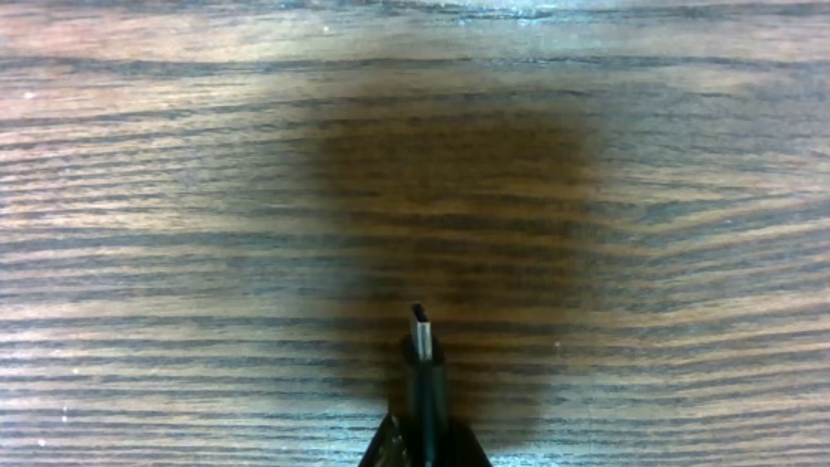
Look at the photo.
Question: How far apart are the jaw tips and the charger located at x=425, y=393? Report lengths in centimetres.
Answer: about 1.4 cm

